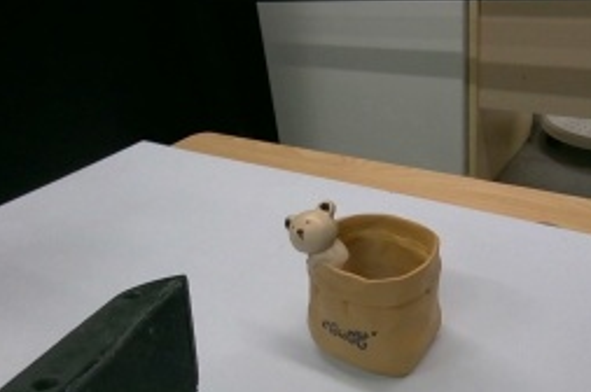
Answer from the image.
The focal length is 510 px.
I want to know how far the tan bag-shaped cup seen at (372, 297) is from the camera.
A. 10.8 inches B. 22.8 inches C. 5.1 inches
A.
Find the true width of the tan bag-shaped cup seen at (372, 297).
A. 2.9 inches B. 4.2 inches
A.
